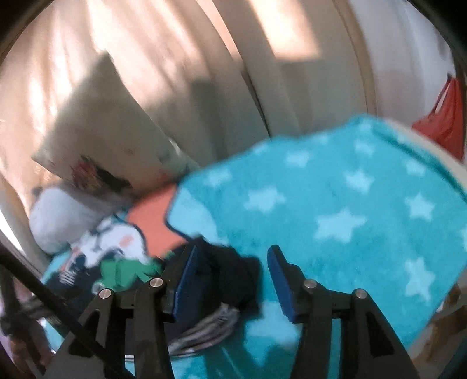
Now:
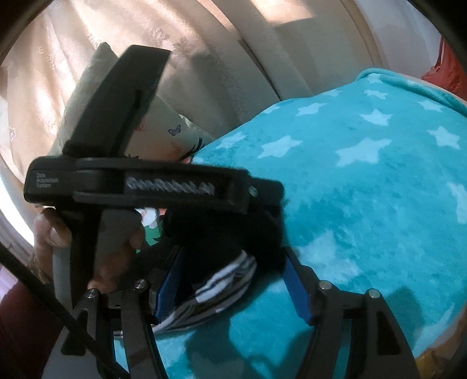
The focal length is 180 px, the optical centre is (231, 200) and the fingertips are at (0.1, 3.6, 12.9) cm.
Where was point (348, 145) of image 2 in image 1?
[329, 212]
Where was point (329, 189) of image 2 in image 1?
[305, 259]
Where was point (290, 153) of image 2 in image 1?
[275, 209]
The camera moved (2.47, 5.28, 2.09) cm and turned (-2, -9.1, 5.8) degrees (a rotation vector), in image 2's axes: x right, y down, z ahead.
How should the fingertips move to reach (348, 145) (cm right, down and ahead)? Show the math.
Match in image 1: (329, 212)
Lens distortion: too large to triangulate
Depth ≈ 15.1 cm
Right of the camera ≈ 12.1 cm
Down from the camera ≈ -5.7 cm
Offset = (right, down, depth) − fingertips = (12.1, -5.7, 15.1) − (0.1, 3.6, 12.9) = (12.0, -9.3, 2.2) cm
Is that point where the fingertips would close? no
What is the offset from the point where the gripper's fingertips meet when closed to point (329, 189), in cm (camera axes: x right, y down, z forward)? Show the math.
Match in image 1: (305, 259)
Lens distortion: too large to triangulate
Depth ≈ 13.0 cm
Right of the camera ≈ 7.9 cm
Down from the camera ≈ -0.9 cm
Offset = (right, down, depth) − fingertips = (7.9, -0.9, 13.0) − (0.1, 3.6, 12.9) = (7.8, -4.5, 0.1) cm
Is that point where the fingertips would close? no
